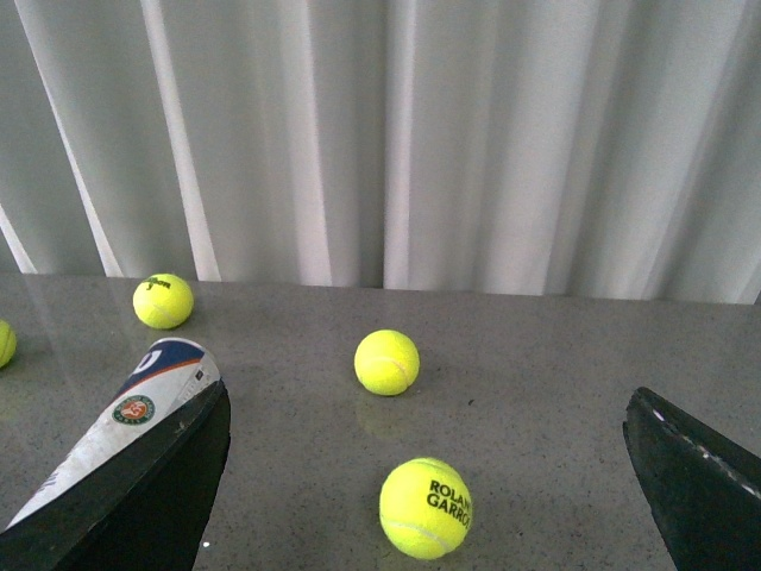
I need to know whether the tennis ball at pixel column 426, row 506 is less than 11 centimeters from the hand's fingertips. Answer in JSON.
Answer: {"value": false}
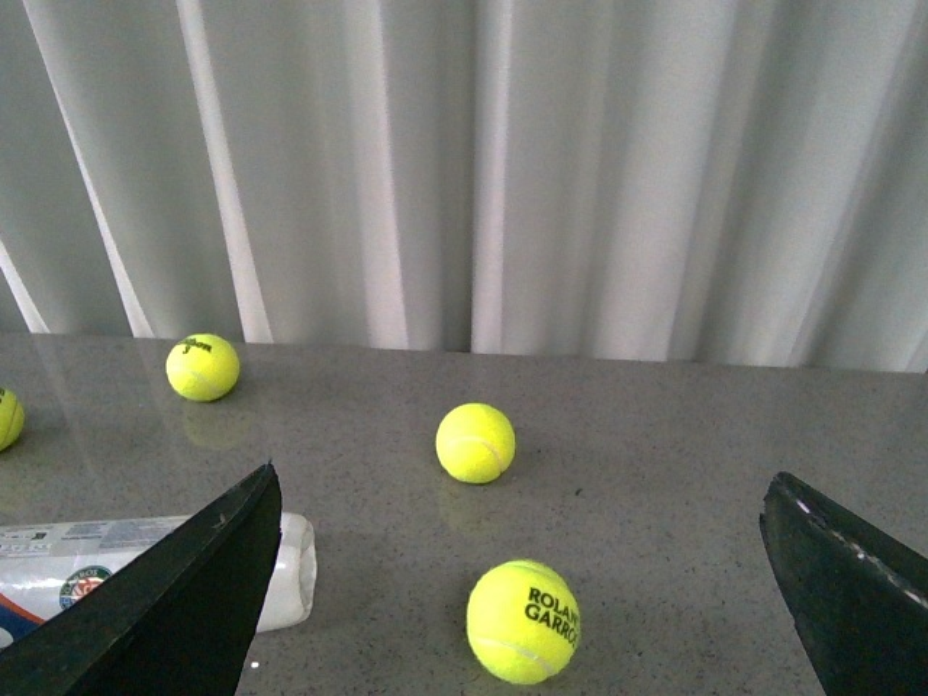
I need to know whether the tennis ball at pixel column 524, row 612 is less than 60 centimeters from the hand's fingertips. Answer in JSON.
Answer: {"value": true}
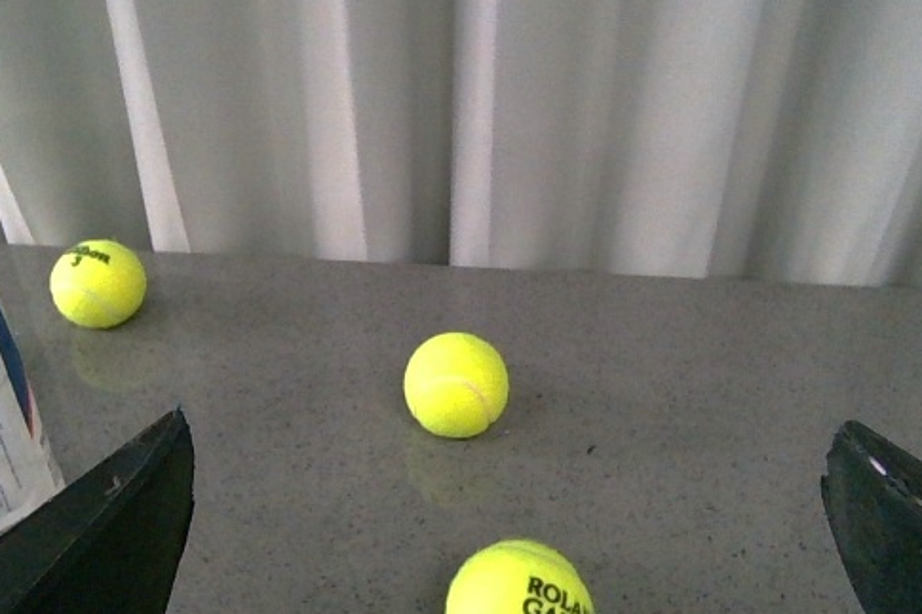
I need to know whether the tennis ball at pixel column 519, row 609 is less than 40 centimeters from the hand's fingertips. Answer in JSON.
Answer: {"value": true}
